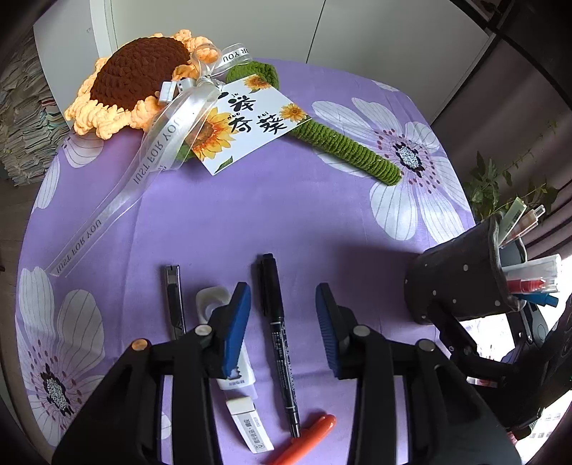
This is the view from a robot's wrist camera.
Pixel column 332, row 87 is at a depth of 27.4 cm.
Pixel column 433, row 280 and pixel column 424, row 382 sit about 11.1 cm from each other.
distance from pixel column 419, row 249 to pixel column 340, row 344 is roughly 16.5 cm
Of the two, pixel column 100, row 220 and pixel column 419, row 249, the one nearest the camera is pixel column 100, row 220.
Looking through the camera, pixel column 340, row 344 is about 7.0 cm away.
Measured from the camera, pixel column 433, row 280 is 13.5 cm away.
In the depth comparison of pixel column 430, row 131 and pixel column 424, row 382, the closer one is pixel column 424, row 382.
